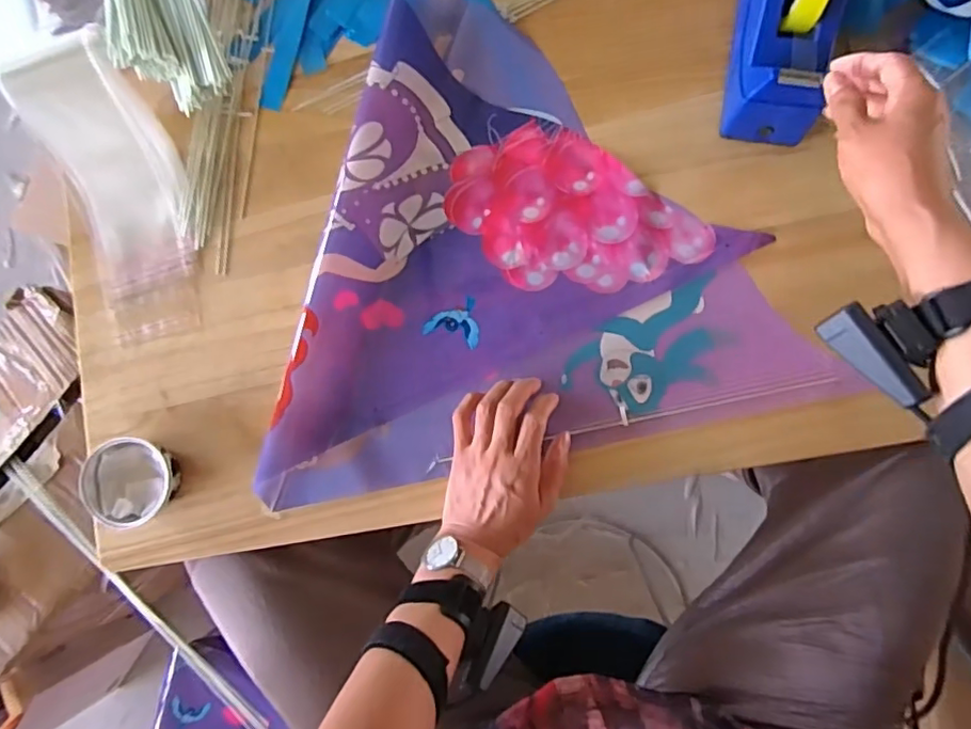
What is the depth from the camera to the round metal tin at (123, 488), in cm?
56.6
